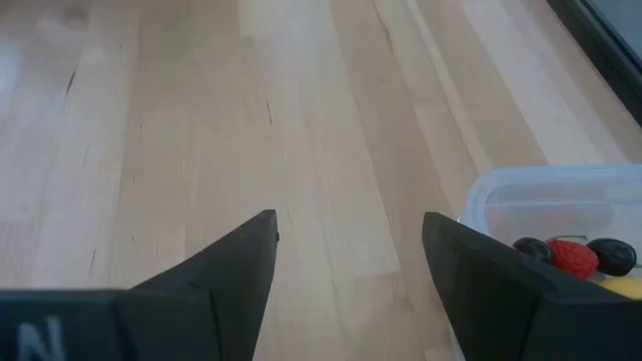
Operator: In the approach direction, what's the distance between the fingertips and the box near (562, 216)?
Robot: The box near (562, 216): 11.3 cm.
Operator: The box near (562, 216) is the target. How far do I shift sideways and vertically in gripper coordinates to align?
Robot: You'd move 16.3 cm to the right and 5.0 cm down.
